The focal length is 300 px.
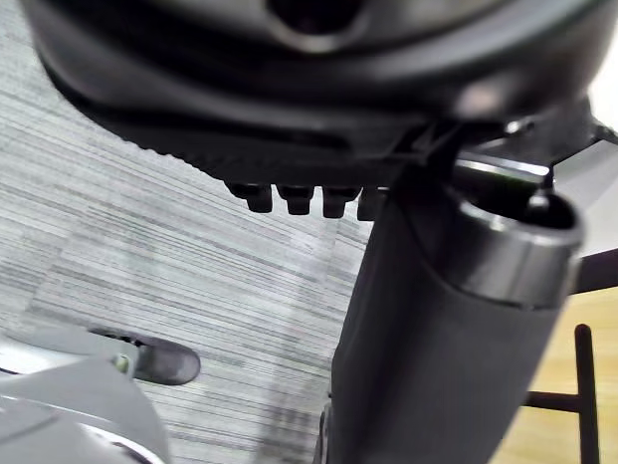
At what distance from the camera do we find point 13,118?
60.9 cm

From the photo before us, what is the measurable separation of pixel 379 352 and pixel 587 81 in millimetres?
56

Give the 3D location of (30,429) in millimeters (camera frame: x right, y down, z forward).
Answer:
(-149, 106, 158)

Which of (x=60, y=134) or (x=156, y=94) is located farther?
(x=60, y=134)

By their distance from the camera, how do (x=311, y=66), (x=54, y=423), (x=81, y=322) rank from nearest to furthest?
(x=311, y=66) → (x=54, y=423) → (x=81, y=322)

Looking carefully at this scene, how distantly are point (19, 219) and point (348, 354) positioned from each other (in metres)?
0.726

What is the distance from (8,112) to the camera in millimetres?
610

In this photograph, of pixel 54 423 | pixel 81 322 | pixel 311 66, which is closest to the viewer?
pixel 311 66

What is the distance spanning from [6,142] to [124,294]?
0.363 m

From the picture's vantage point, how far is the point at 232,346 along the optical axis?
0.610 meters

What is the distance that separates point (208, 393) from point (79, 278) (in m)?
0.318

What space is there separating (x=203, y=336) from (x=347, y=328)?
60.6cm

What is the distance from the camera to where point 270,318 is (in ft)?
2.139

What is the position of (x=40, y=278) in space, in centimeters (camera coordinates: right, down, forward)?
(-46.9, 8.2, 54.0)

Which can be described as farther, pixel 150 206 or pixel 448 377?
pixel 150 206

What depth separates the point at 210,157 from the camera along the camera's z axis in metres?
0.069

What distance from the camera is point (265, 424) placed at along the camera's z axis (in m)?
0.584

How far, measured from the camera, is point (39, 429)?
0.160m

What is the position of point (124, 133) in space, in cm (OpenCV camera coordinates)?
(-3.5, -1.9, 6.1)

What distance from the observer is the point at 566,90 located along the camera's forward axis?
1.79 inches

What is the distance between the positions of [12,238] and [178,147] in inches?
27.17

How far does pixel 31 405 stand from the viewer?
0.560 feet
